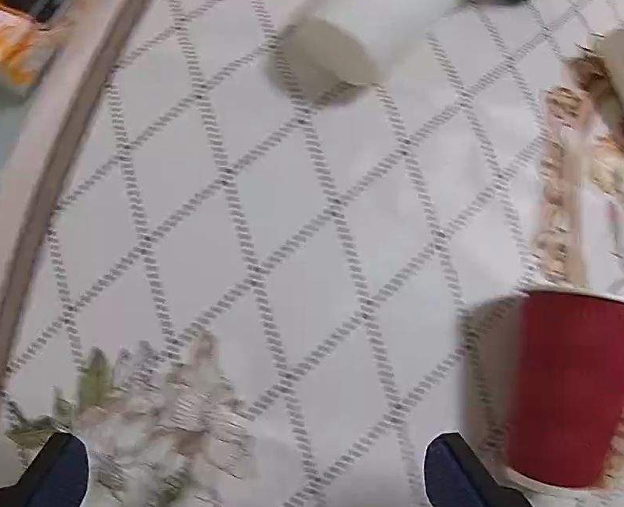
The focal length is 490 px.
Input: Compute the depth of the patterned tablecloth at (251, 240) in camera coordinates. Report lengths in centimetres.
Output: Approximately 28.9 cm.
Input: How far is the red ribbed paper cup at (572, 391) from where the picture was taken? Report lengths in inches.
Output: Roughly 8.9 in.
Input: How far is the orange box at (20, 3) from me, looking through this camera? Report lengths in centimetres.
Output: Close to 25.5 cm.
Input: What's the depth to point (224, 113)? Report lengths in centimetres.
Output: 30.7 cm.
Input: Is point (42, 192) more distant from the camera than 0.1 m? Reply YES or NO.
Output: YES
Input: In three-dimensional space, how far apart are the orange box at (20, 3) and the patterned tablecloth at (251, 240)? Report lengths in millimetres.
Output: About 236 mm, straight-line.
